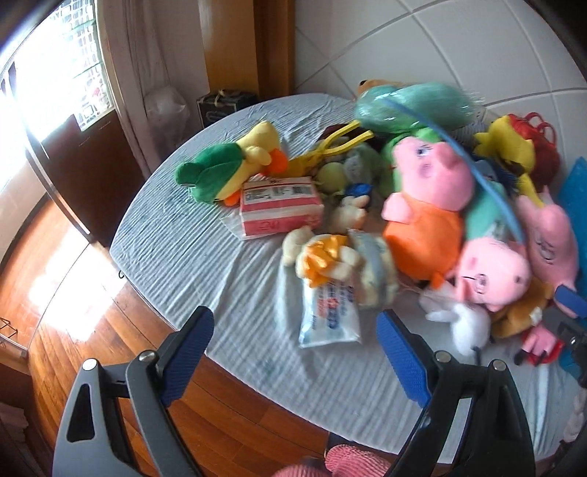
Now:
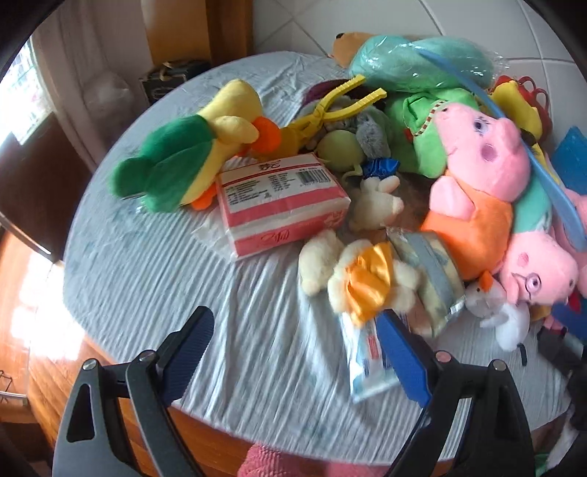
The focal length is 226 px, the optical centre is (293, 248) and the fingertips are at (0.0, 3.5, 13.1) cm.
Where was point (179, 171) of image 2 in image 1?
[218, 175]
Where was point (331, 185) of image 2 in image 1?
[312, 196]
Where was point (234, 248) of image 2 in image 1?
[244, 229]
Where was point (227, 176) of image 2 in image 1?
[248, 184]
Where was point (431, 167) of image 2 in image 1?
[397, 190]
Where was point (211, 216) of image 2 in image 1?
[235, 211]
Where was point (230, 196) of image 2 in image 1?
[246, 196]
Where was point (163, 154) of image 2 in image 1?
[210, 164]
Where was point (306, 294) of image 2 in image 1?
[284, 265]
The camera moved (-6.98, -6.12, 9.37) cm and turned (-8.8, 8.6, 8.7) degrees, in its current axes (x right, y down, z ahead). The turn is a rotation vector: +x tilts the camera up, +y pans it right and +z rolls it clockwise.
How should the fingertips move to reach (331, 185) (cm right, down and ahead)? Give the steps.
In image 1: (312, 196)
Lens distortion: small
With the camera's turn undone = (312, 196) rotated by (8.8, -8.6, -8.7) degrees = (267, 158)
Shift in x = 267 - 331 = -64 px
Pixels from centre = 267 - 293 = -26 px
Depth = (focal length * move right - pixels from centre * move ahead) / shift = (226 * (-6.98) - (-26) * 9.37) / (-64) = (-1577.48 - (-243.62)) / (-64) = -1333.86 / (-64) = 20.8 cm
Right of the camera ≈ 3.7 cm
Down from the camera ≈ -6.1 cm
Offset = (right, down, depth) - fingertips = (3.7, -6.1, 20.8) - (0.0, 3.5, 13.1) = (3.7, -9.6, 7.7) cm
Would the fingertips close on that exact spot? no
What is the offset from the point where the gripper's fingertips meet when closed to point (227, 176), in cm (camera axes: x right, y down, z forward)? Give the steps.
In image 1: (248, 184)
Lens distortion: small
With the camera's turn undone = (248, 184) rotated by (8.8, -8.6, -8.7) degrees = (195, 152)
Shift in x = 195 - 227 = -32 px
Pixels from centre = 195 - 293 = -98 px
Depth = (focal length * move right - pixels from centre * move ahead) / shift = (226 * (-6.98) - (-98) * 9.37) / (-32) = (-1577.48 - (-918.26)) / (-32) = -659.22 / (-32) = 20.6 cm
Right of the camera ≈ -6.5 cm
Down from the camera ≈ -7.1 cm
Offset = (right, down, depth) - fingertips = (-6.5, -7.1, 20.6) - (0.0, 3.5, 13.1) = (-6.5, -10.6, 7.5) cm
Would the fingertips close on that exact spot? no
